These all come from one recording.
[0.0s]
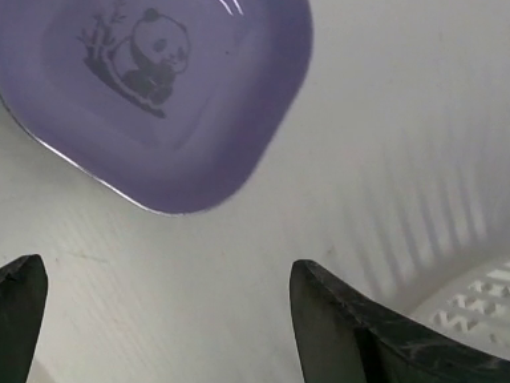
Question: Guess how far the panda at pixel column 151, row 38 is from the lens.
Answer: ~26.1 cm.

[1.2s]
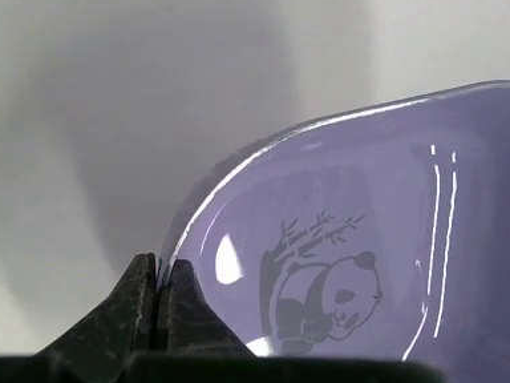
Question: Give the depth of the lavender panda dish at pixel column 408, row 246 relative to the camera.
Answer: ~20.0 cm.

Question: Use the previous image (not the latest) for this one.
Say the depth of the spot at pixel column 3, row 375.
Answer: ~11.0 cm.

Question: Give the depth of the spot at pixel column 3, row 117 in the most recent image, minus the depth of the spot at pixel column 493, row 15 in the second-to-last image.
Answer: -26.2 cm.

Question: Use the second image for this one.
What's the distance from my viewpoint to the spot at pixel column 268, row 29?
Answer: ~21.8 cm.

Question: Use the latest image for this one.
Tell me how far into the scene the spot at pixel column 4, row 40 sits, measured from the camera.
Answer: ~15.6 cm.

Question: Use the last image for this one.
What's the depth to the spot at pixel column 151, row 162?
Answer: ~19.8 cm.

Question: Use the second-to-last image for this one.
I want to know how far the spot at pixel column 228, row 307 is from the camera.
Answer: ~30.8 cm.

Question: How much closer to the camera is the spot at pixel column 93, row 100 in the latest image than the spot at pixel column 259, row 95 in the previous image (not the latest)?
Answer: 10.4 cm.

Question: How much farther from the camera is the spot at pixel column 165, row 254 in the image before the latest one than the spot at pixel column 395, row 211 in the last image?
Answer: 8.8 cm.

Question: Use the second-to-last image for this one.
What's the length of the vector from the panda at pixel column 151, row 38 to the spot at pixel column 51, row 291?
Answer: ~13.6 cm.

